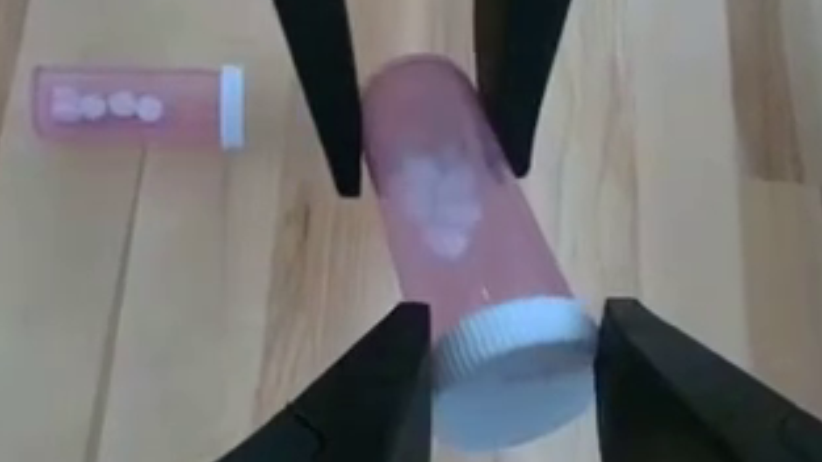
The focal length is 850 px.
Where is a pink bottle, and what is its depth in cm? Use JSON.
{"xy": [479, 269], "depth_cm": 11.4}
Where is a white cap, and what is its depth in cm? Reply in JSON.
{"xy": [513, 358], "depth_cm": 10.4}
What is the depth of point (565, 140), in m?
0.316
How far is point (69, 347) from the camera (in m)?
0.252
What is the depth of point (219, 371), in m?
0.261
